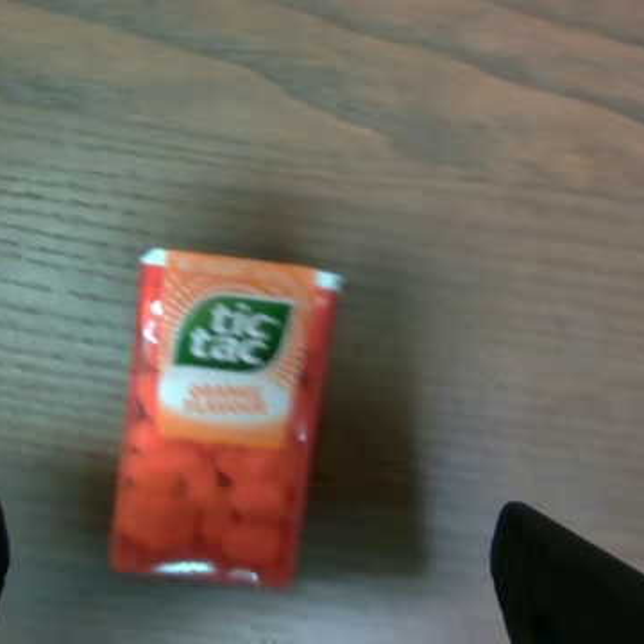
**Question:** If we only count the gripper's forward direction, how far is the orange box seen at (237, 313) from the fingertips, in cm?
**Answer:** 2.8

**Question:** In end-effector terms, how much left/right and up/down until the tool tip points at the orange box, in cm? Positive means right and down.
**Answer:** -0.2, -2.8

